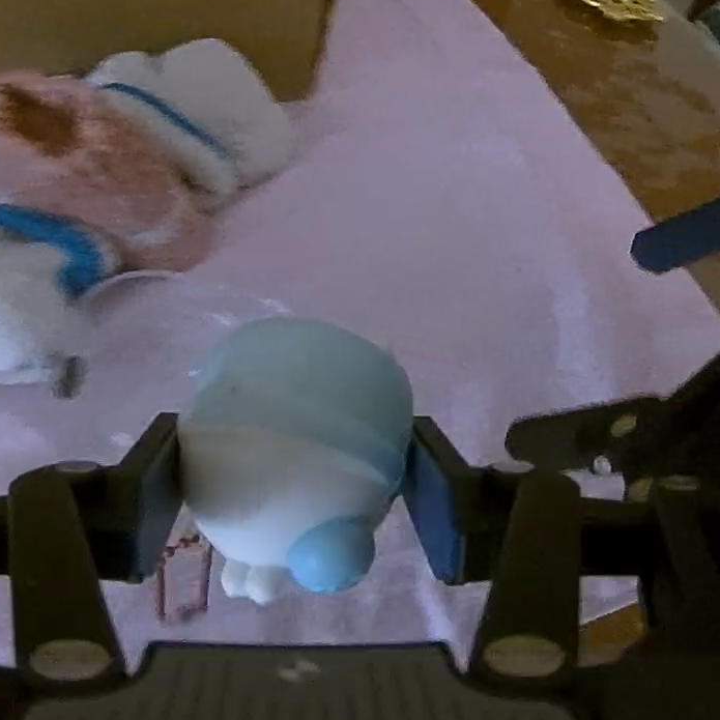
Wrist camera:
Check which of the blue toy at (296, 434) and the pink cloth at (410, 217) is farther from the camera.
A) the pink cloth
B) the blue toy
A

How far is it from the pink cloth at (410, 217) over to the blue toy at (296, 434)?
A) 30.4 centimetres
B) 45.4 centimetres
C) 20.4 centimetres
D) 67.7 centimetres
C

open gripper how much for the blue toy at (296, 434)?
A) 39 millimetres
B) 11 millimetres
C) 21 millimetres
A

